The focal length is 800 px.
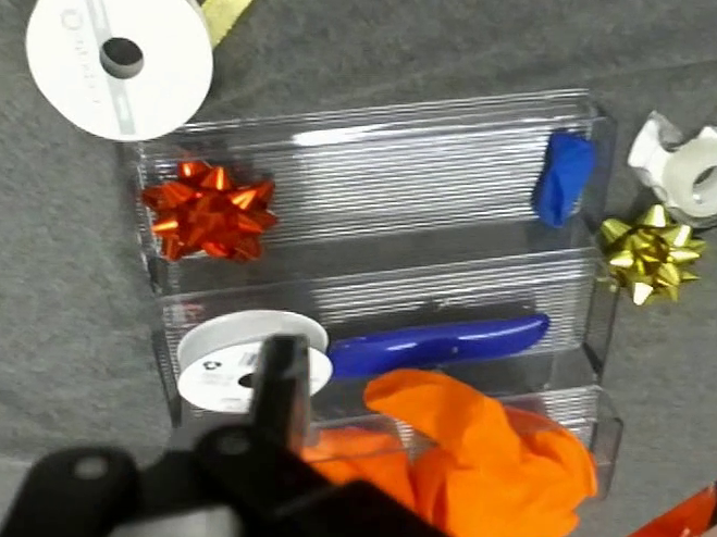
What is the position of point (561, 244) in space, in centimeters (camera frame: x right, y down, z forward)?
(12.4, -1.5, 48.2)

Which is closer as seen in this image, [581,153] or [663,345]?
[581,153]

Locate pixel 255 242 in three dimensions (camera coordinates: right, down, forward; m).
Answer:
(-0.056, -0.014, 0.436)

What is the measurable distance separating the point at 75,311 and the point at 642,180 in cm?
34.3

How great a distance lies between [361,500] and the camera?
9.4cm

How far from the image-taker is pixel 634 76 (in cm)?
43.3

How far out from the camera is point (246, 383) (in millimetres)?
427

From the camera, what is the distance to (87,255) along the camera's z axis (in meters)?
0.455

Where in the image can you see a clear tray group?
(408, 176)

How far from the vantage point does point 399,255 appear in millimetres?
475

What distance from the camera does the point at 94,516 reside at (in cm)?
9.7

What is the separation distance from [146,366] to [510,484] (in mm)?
237

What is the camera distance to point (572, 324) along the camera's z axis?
0.489 metres

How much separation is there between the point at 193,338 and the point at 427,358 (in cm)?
13.6

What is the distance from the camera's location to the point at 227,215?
0.421m

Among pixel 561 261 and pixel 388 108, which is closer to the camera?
pixel 388 108

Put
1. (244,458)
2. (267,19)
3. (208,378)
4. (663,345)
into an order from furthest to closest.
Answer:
1. (663,345)
2. (208,378)
3. (267,19)
4. (244,458)

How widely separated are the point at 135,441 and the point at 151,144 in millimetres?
229

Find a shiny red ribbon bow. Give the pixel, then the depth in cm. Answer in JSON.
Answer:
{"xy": [210, 210], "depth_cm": 41.6}
